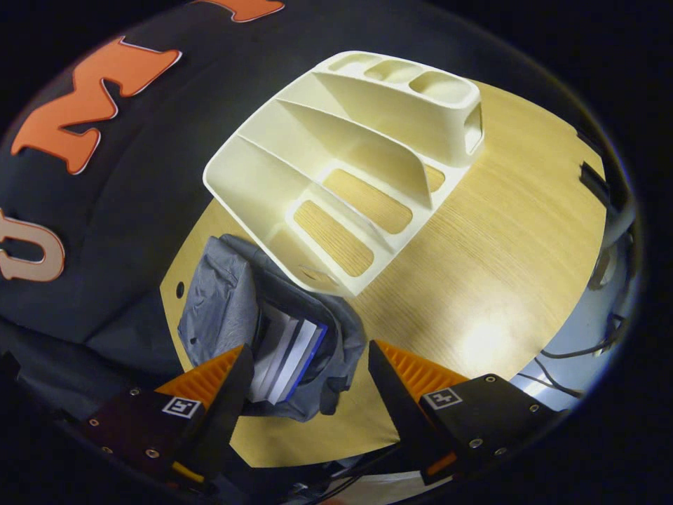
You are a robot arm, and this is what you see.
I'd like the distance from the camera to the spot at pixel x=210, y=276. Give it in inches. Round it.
Roughly 16 in.

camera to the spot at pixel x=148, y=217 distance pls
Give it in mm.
Roughly 447 mm.

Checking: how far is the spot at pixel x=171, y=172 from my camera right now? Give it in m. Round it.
Roughly 0.42 m.

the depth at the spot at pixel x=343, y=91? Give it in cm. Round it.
Roughly 26 cm.

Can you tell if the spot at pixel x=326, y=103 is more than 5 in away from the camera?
Yes.

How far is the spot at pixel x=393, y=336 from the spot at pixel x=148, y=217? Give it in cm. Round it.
Roughly 65 cm.

